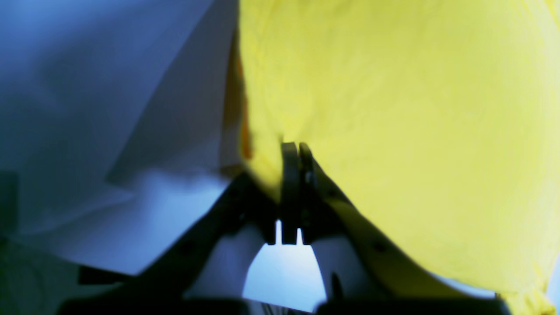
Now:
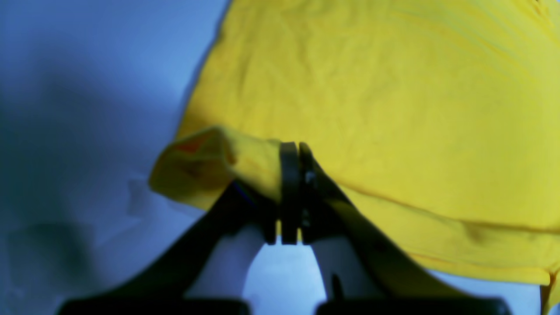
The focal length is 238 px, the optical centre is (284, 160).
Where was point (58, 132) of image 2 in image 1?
out of view
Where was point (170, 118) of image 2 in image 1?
out of view
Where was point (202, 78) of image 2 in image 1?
out of view
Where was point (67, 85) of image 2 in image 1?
out of view
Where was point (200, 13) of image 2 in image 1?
out of view
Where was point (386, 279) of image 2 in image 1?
on the gripper
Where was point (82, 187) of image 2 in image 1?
out of view
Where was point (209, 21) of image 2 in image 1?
out of view
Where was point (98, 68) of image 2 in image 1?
out of view
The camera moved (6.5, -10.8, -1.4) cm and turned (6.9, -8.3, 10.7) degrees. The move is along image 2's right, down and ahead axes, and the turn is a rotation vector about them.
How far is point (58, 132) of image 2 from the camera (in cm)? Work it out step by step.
In image 1: out of view, so can't triangulate
Depth by eye: about 15.8 cm
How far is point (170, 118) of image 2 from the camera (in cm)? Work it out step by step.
In image 1: out of view, so can't triangulate
Depth by eye: about 17.6 cm
